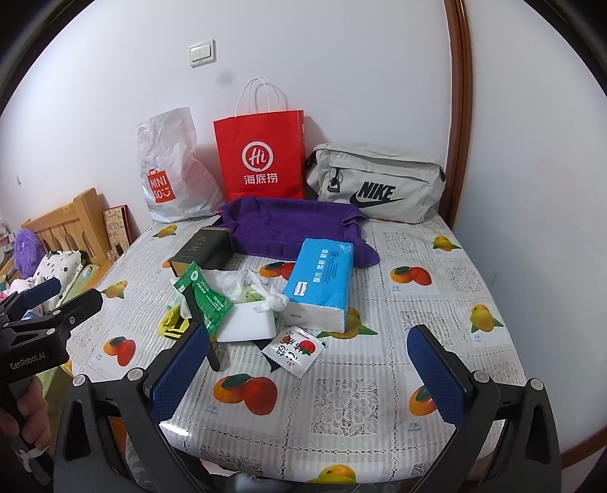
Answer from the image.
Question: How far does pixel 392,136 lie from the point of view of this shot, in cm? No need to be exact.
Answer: Pixel 392,136 sits about 62 centimetres away.

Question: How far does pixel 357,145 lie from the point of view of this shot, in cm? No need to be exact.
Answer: Pixel 357,145 sits about 56 centimetres away.

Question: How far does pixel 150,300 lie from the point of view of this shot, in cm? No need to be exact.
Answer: Pixel 150,300 sits about 38 centimetres away.

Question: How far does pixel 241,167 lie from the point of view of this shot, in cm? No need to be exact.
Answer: Pixel 241,167 sits about 59 centimetres away.

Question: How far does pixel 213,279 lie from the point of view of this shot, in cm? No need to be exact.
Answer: Pixel 213,279 sits about 35 centimetres away.

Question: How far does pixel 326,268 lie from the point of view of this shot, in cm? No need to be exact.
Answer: Pixel 326,268 sits about 35 centimetres away.

